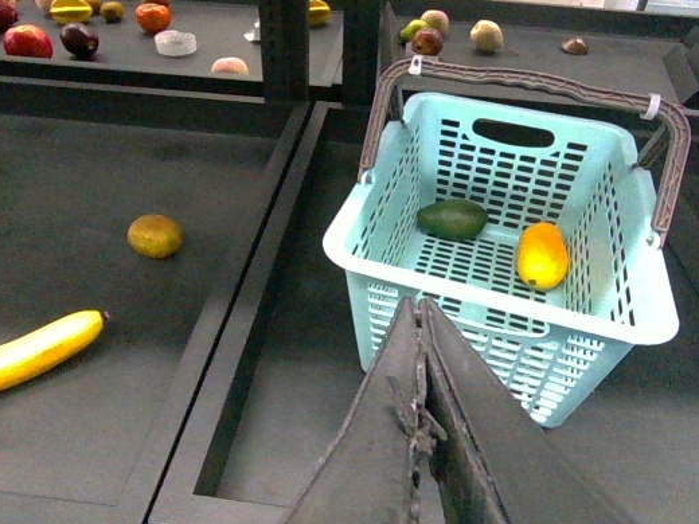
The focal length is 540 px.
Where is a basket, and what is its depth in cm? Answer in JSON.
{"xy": [567, 171], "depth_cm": 72.2}
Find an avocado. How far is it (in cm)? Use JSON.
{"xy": [448, 218], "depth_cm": 74.4}
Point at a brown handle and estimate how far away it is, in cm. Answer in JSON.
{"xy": [670, 113], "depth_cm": 47.0}
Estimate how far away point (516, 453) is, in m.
0.065
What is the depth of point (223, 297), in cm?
57.5
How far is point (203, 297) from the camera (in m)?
0.664
